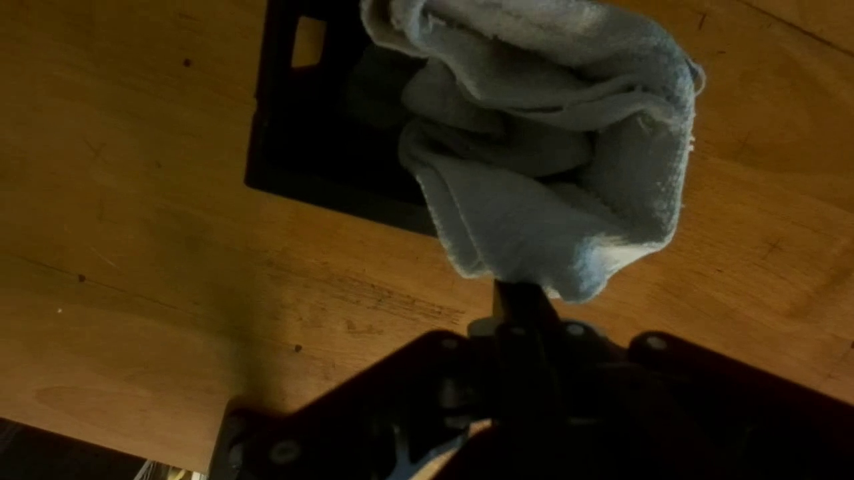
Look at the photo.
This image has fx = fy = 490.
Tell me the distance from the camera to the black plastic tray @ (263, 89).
16 cm
